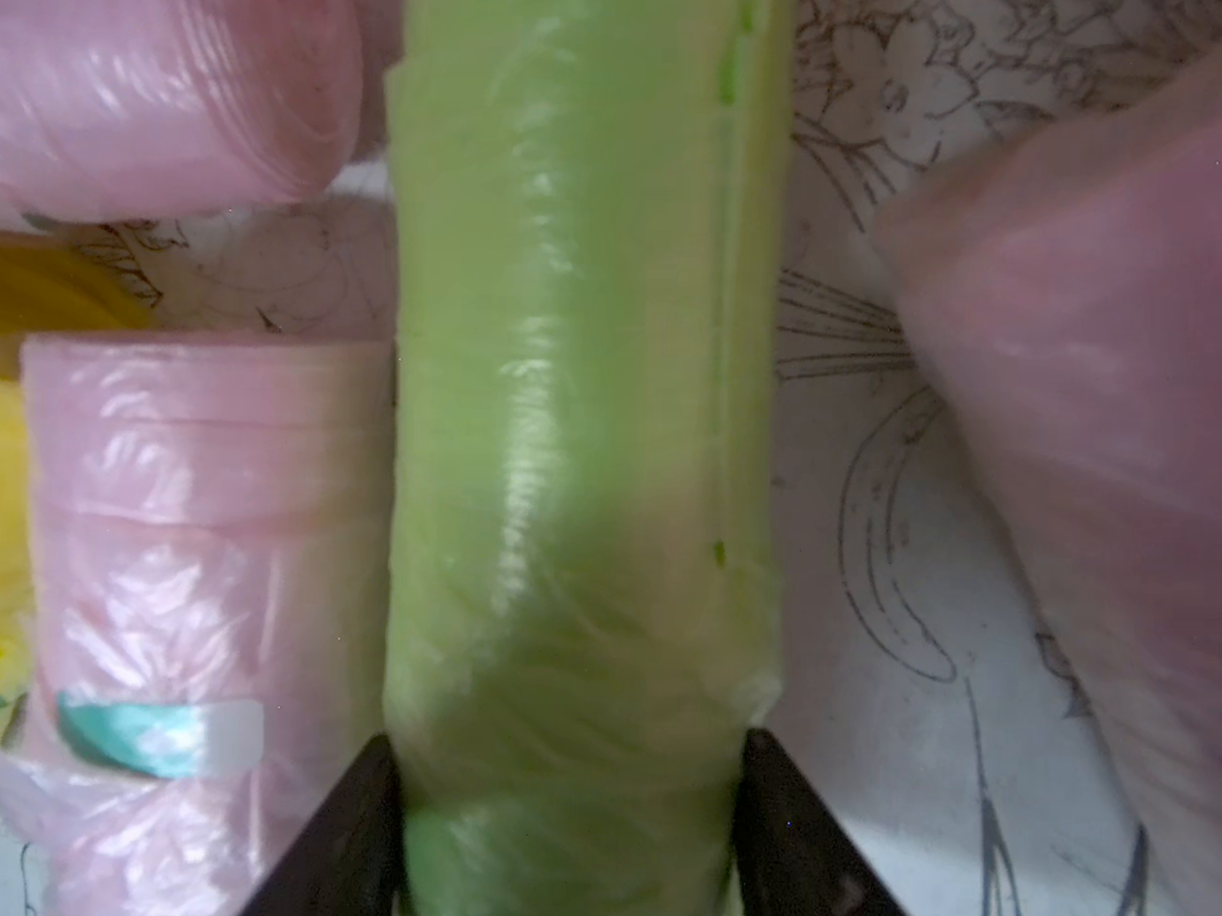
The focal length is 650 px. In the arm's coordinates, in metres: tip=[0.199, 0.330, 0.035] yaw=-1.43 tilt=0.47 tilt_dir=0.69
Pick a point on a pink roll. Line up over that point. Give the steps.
Pink roll: at (207, 445)
Spot straight below the gripper: (572, 772)
Error right in the picture ≈ -0.045 m
Error up in the picture ≈ 0.045 m
Picture right, in the arm's axes = (cos(yaw), sin(yaw)) = (cos(-1.43), sin(-1.43)) = (0.140, -0.990)
Picture up, in the arm's axes = (-sin(yaw), cos(yaw)) = (0.990, 0.140)
Move = error right × picture right + error up × picture up = -0.045 × (0.140, -0.990) + 0.045 × (0.990, 0.140) = (0.038, 0.051) m
Goal = tip + move = (0.199, 0.330) + (0.038, 0.051) = (0.237, 0.381) m
Distance to move = √(0.038² + 0.051²) = 0.064 m
Already lined up (within 0.02 m)? 0.064 ≥ 0.02, so no
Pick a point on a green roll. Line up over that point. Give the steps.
Green roll: at (594, 74)
Spot straight below the gripper: (572, 772)
Error right in the picture ≈ 0.008 m
Error up in the picture ≈ 0.084 m
Picture right, in the arm's axes = (cos(yaw), sin(yaw)) = (cos(-1.43), sin(-1.43)) = (0.140, -0.990)
Picture up, in the arm's axes = (-sin(yaw), cos(yaw)) = (0.990, 0.140)
Move = error right × picture right + error up × picture up = 0.008 × (0.140, -0.990) + 0.084 × (0.990, 0.140) = (0.084, 0.004) m
Goal = tip + move = (0.199, 0.330) + (0.084, 0.004) = (0.283, 0.334) m
Distance to move = √(0.084² + 0.004²) = 0.084 m
Already lined up (within 0.02 m)? 0.084 ≥ 0.02, so no
